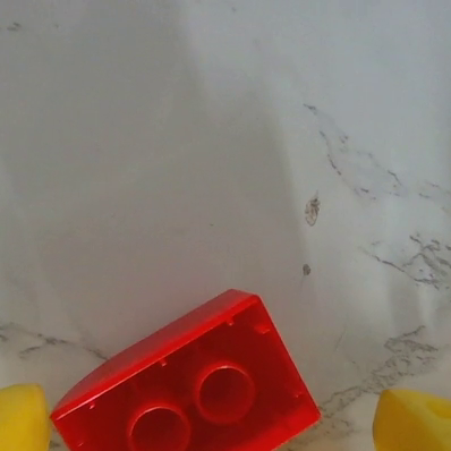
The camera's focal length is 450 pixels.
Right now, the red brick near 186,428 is 0.8 cm from the gripper tips.
